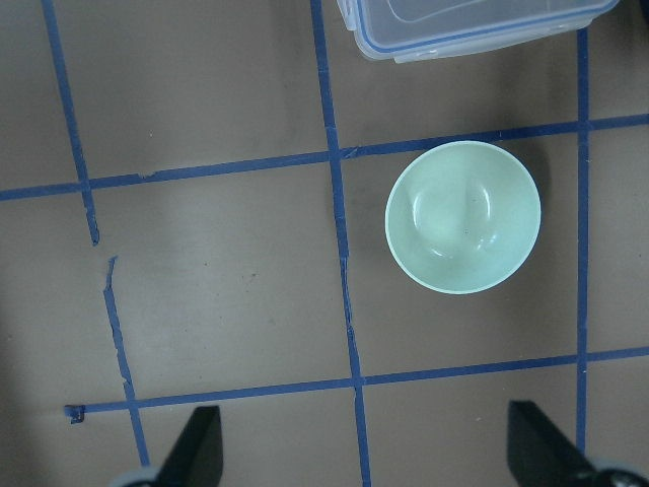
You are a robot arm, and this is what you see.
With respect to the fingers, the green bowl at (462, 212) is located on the right.
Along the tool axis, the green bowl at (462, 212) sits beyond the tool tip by 30.7 centimeters.
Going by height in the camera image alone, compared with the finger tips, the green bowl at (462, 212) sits higher.
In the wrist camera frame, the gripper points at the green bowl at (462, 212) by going up.
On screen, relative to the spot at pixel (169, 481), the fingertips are higher.
